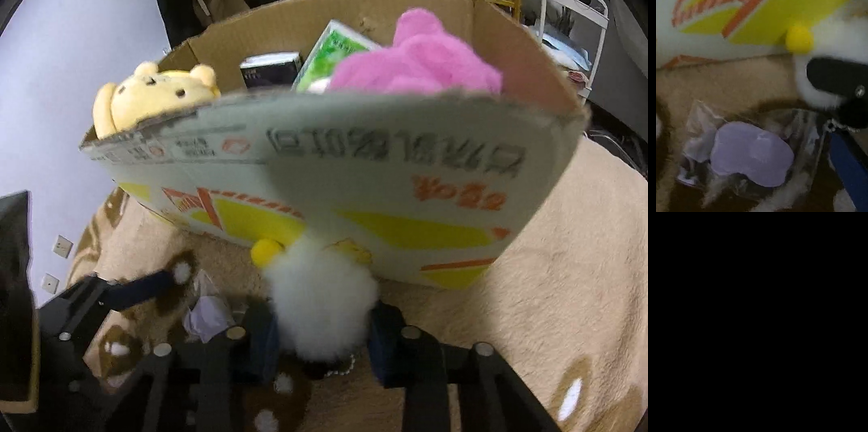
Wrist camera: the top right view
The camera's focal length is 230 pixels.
depth from camera for the white pompom at x=851, y=44
Answer in a sentence.
Answer: In this image, the depth of the white pompom at x=851, y=44 is roughly 0.114 m.
What's the distance from my viewpoint to the spot at pixel x=762, y=20? Answer in a sentence.
Answer: The estimated depth of the spot at pixel x=762, y=20 from the camera is 0.110 m.
Let me check the distance from the spot at pixel x=779, y=158 to the white pompom at x=851, y=44. Answer in a sentence.
Answer: The real-world distance between the spot at pixel x=779, y=158 and the white pompom at x=851, y=44 is approximately 0.070 m.
Tell me the distance between the camera and the spot at pixel x=708, y=161. Answer in a sentence.
Answer: Relative to the camera, the spot at pixel x=708, y=161 sits at a depth of 0.122 m.
Depth comparison between the spot at pixel x=681, y=197 and the spot at pixel x=730, y=64: which is farther? Answer in a sentence.
Answer: Given the spot at pixel x=681, y=197 and the spot at pixel x=730, y=64, the farther one from the lens is the spot at pixel x=730, y=64.
